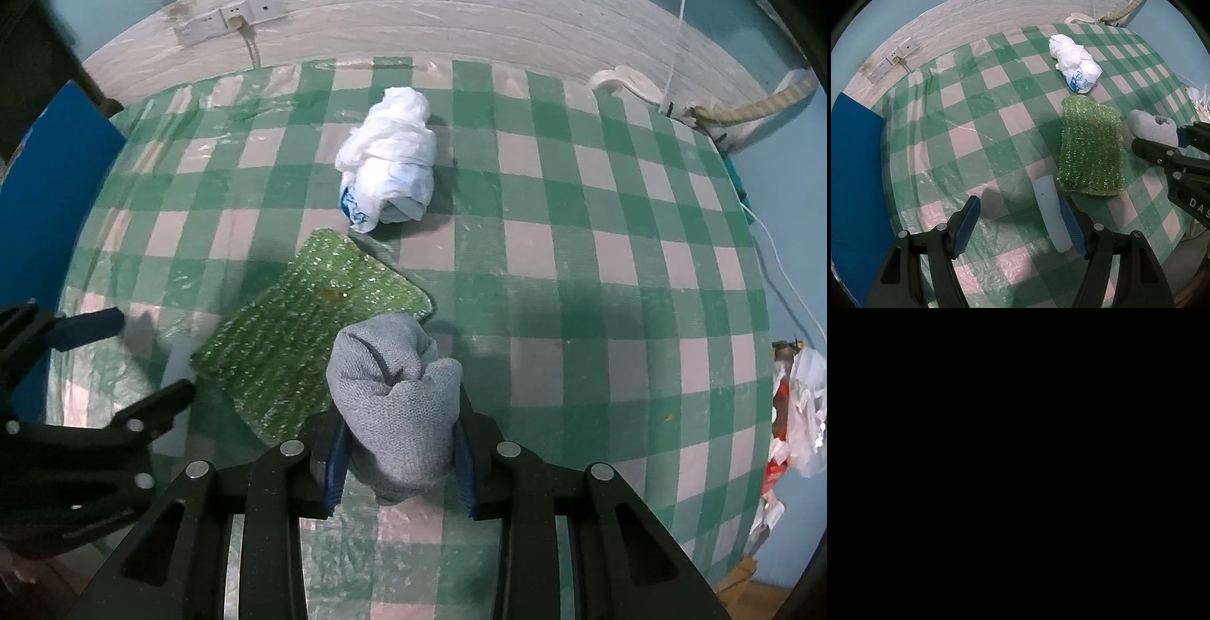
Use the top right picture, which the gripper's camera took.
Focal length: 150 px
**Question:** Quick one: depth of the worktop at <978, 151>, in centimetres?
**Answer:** 14 centimetres

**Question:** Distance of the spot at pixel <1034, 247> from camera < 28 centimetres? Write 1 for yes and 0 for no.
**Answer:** 1

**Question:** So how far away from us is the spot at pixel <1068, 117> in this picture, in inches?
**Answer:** 6 inches

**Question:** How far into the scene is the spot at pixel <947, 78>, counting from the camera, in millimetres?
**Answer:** 161 millimetres

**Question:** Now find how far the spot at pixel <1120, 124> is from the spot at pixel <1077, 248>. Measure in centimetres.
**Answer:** 15 centimetres

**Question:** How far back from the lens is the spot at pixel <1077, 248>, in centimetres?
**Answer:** 7 centimetres

